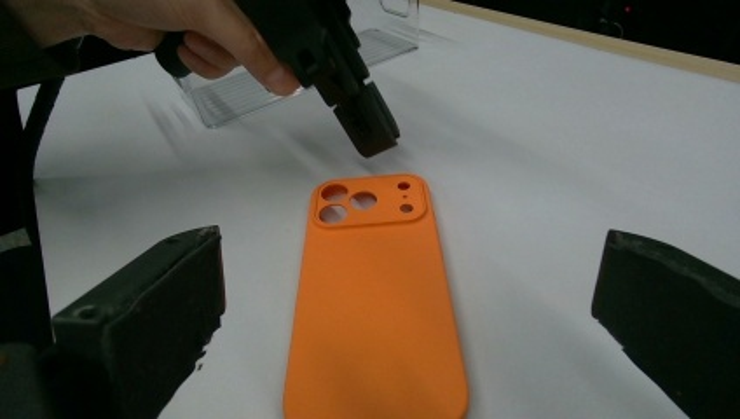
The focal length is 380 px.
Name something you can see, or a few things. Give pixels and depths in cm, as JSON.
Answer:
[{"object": "case", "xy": [376, 306], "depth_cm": 17.9}]

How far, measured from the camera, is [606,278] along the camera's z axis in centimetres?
8.5

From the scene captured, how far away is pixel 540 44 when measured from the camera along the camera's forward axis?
1.336 feet

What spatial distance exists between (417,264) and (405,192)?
0.054 metres

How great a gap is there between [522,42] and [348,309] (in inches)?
14.83

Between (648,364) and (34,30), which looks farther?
(34,30)

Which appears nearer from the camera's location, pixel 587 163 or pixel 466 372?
pixel 466 372

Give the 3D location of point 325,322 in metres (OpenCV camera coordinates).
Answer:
(-0.021, 0.052, 0.176)

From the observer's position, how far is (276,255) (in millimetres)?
224

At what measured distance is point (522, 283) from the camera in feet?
0.632

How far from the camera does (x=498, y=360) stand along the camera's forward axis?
16.6 cm

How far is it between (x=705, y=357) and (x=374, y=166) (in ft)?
0.739

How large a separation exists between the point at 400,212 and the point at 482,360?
0.295ft

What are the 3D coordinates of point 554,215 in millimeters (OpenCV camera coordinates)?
(110, 4, 225)

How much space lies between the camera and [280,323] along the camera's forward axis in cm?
19.0

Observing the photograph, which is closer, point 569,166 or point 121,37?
point 121,37

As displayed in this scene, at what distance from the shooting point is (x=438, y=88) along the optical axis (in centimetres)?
35.7

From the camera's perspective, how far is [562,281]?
0.628 feet
